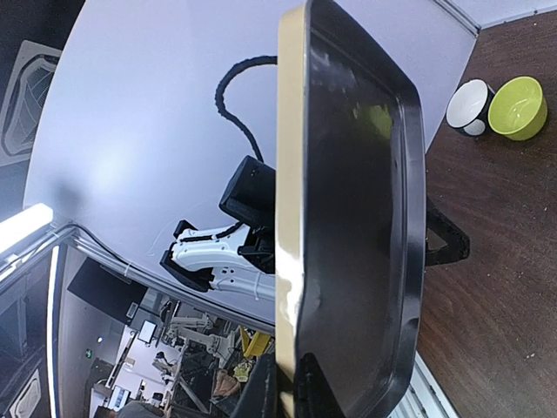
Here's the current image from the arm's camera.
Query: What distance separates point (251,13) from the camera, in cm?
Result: about 56.9 centimeters
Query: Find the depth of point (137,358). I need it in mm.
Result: about 3201 millimeters
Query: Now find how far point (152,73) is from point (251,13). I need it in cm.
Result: about 26.2 centimeters
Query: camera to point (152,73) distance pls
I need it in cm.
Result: about 58.5 centimeters
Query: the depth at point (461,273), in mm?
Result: about 401 millimeters
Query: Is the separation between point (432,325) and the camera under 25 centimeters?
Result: nope
